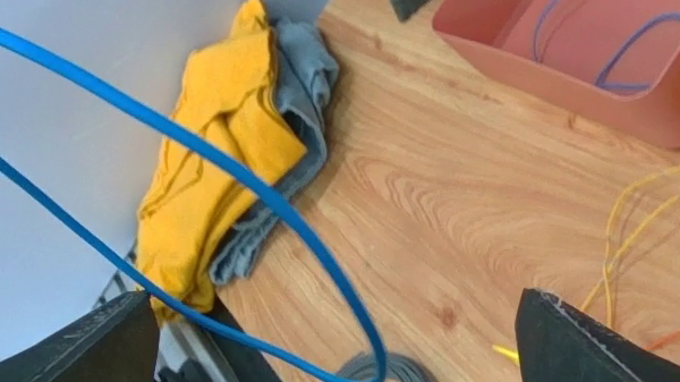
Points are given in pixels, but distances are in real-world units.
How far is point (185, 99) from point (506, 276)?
1.299 feet

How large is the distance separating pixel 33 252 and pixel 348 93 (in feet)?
1.210

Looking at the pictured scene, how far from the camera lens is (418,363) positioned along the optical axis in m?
0.450

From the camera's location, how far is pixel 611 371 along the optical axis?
0.324ft

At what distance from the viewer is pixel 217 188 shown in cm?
59.0

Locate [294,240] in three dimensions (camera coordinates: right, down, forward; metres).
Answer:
(-0.038, 0.041, 0.594)

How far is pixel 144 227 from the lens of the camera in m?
0.730

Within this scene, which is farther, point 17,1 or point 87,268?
point 87,268

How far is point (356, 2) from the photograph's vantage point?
681mm

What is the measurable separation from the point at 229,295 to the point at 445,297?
9.17 inches

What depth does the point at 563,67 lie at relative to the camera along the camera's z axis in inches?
18.55

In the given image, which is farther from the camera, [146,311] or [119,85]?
[119,85]

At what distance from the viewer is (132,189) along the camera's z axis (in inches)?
30.07

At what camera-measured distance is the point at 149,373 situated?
0.143m

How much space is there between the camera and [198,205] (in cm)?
60.9

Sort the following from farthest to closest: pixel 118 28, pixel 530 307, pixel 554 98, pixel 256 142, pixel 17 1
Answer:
pixel 118 28 > pixel 17 1 > pixel 256 142 > pixel 554 98 > pixel 530 307

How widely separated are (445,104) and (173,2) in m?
0.316

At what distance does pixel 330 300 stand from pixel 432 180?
11.5 centimetres

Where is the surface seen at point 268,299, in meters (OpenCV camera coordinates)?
(-0.058, 0.088, 0.586)

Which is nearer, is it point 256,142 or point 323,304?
point 323,304

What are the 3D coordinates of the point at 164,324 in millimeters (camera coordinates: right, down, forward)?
(-161, 123, 665)

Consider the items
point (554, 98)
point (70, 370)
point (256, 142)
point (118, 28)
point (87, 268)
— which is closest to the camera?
point (70, 370)

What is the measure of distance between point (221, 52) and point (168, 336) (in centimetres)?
26.0
